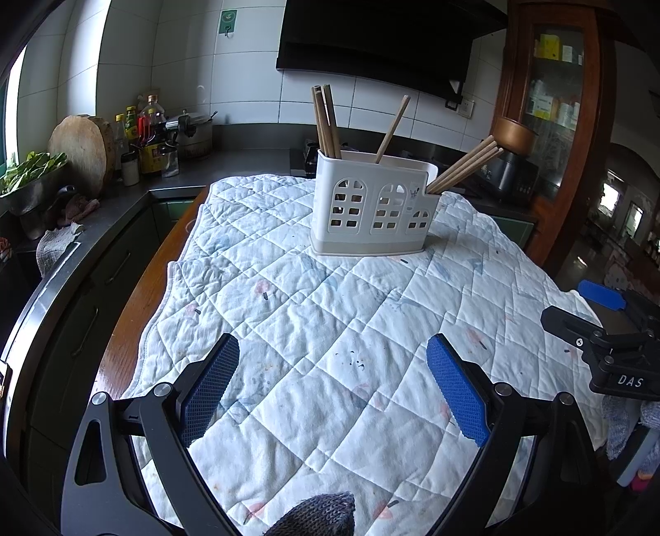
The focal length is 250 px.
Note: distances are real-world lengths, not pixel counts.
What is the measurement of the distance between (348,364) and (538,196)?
4.138ft

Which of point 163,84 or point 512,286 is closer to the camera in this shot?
point 512,286

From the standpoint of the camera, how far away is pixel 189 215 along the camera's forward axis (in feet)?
1.473

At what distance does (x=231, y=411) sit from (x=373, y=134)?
121.3 cm

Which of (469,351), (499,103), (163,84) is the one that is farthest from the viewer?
(499,103)

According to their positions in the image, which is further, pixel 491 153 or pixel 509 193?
pixel 509 193

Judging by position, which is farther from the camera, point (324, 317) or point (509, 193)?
point (509, 193)

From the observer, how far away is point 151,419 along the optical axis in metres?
0.050

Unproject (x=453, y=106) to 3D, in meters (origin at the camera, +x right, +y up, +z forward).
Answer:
(0.636, 0.844, 1.032)

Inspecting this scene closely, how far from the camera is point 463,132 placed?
44.61 inches

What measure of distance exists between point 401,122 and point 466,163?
969 millimetres

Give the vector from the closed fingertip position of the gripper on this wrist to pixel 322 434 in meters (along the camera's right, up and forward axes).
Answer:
(-0.008, -0.101, 0.043)

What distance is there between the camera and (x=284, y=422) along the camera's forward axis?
177 mm

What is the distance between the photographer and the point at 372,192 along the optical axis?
0.325m

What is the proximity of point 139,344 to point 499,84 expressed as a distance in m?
1.792

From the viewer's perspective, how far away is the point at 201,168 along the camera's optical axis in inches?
29.51

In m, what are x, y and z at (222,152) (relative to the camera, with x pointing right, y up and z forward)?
(-0.476, 0.489, 0.942)

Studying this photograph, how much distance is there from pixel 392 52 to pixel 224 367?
1.233 metres

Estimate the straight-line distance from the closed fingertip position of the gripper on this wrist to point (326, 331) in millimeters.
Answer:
137

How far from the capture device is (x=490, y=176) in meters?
0.933

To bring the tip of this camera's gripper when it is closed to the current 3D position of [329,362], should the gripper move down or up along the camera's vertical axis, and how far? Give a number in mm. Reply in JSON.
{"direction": "down", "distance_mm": 57}

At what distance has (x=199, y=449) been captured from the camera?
142mm

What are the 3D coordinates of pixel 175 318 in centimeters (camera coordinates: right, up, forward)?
(-17.7, -5.8, 24.2)

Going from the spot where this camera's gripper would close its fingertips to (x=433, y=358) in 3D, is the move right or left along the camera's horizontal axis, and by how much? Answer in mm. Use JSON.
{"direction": "right", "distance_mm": 47}

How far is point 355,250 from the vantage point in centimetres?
38.1

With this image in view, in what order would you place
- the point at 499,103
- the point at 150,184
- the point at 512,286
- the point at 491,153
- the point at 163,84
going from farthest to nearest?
1. the point at 499,103
2. the point at 163,84
3. the point at 150,184
4. the point at 512,286
5. the point at 491,153

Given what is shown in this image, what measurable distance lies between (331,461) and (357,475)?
0.079 ft
